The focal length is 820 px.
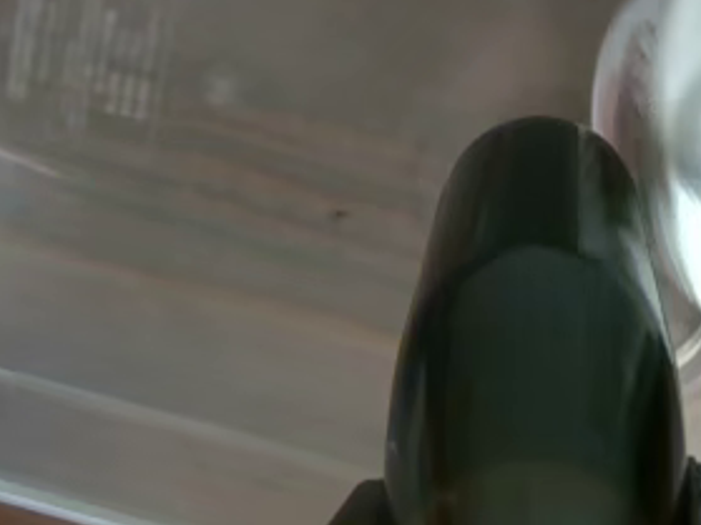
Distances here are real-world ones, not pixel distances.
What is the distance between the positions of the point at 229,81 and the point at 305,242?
4.8 centimetres

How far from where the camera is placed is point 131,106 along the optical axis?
236 mm

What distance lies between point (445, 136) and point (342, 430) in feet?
0.294

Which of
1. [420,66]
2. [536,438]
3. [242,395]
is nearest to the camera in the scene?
[536,438]

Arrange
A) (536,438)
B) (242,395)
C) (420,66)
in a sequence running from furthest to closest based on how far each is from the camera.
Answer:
(242,395) → (420,66) → (536,438)

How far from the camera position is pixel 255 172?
0.757 ft

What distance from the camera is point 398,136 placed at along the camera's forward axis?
0.219 meters

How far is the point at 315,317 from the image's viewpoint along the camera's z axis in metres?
0.235

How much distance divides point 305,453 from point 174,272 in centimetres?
6.4

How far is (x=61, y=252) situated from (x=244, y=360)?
2.40 inches

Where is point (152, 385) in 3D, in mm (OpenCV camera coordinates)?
(-56, 35, 252)

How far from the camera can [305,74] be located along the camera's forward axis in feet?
0.728

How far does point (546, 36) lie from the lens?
20.4 centimetres

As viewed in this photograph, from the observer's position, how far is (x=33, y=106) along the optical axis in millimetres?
243

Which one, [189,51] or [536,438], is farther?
[189,51]

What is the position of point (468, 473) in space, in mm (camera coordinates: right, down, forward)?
(11, 20, 76)

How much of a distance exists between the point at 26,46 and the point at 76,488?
130 mm

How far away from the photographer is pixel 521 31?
8.09 inches

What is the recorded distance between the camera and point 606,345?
0.266 feet

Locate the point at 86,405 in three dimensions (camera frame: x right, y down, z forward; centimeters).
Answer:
(-7.6, 4.2, 25.9)

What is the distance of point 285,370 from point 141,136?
3.01 inches

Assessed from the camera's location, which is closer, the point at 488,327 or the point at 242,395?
the point at 488,327

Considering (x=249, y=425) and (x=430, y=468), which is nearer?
(x=430, y=468)
